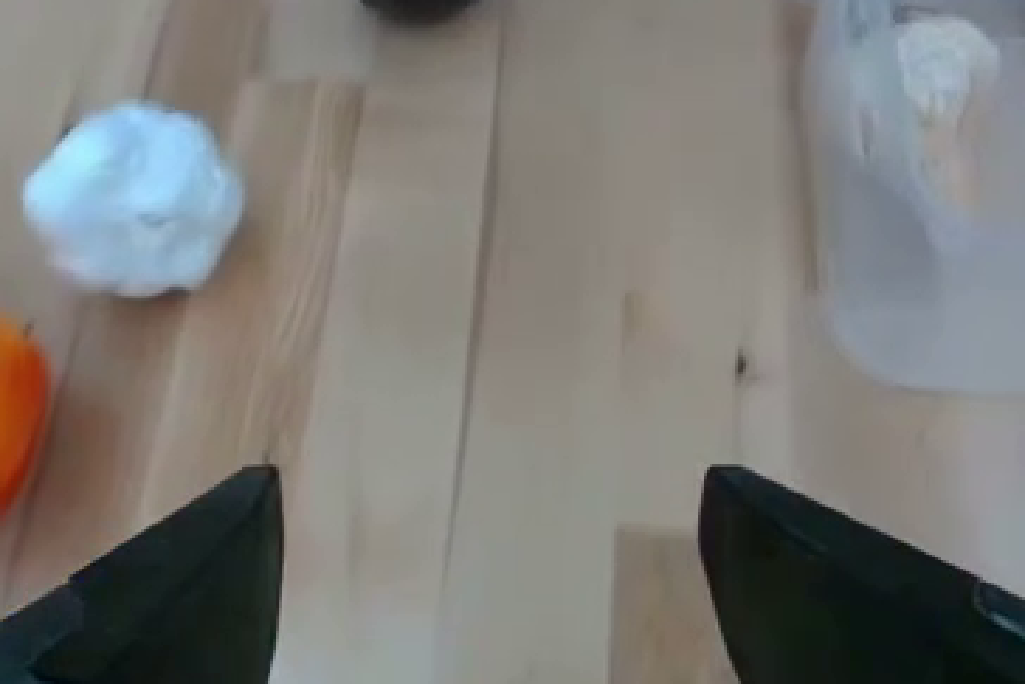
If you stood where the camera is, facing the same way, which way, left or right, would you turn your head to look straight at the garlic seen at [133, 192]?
left
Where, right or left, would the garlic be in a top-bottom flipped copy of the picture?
left
